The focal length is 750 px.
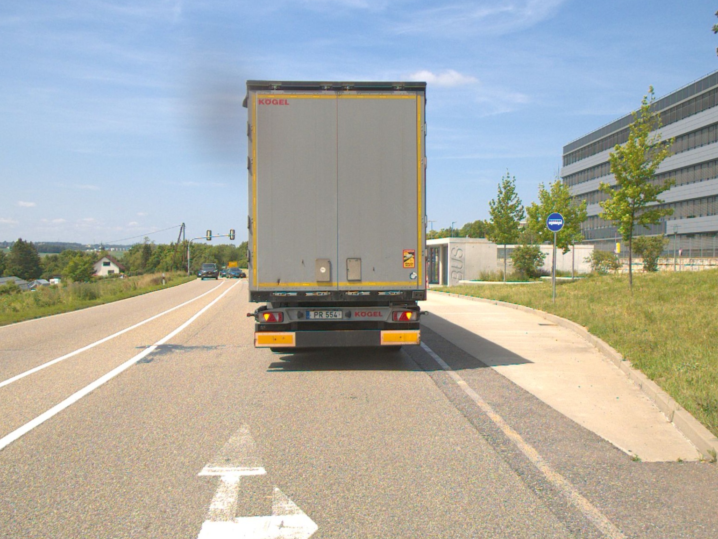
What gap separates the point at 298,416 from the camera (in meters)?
7.76

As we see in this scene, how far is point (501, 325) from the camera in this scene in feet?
62.5

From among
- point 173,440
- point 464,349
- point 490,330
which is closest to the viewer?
point 173,440

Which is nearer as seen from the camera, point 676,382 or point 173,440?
point 173,440

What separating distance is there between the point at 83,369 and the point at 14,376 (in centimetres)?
97

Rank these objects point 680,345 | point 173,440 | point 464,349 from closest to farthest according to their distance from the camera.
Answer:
1. point 173,440
2. point 680,345
3. point 464,349

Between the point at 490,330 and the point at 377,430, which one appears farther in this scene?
the point at 490,330

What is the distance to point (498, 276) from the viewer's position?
44.8 m

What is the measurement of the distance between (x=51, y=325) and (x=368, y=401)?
50.3 ft

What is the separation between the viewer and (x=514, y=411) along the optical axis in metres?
7.93

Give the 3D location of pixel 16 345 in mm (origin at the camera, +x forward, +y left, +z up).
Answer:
(15275, 6907, -1460)

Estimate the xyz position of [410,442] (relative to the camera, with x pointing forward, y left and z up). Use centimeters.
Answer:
(650, -44, -142)

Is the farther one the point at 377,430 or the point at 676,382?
the point at 676,382

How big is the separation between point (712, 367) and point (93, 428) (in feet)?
23.0

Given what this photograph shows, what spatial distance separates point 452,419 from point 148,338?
10053 millimetres

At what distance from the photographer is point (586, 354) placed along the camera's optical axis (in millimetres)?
12933

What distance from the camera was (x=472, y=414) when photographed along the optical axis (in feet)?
25.8

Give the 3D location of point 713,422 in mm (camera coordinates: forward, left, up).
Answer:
(6655, -3140, -1288)

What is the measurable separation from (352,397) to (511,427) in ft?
7.21

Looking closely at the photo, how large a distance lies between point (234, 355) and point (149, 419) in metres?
5.18

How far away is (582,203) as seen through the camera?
1387 inches

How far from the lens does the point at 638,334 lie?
13.4 m

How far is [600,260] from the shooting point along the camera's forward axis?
192 feet
